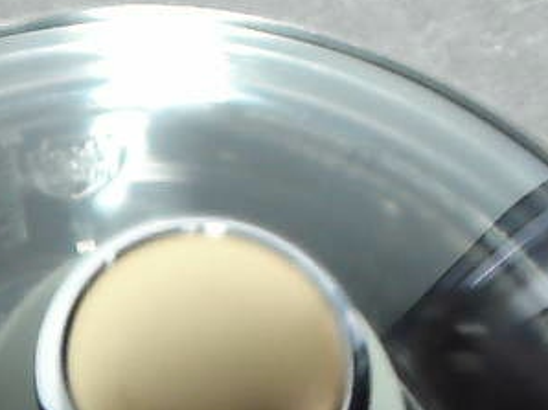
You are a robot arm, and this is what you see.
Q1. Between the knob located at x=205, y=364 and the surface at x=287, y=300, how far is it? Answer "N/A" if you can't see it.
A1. I get 0.6 inches.

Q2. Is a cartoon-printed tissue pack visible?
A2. Nope

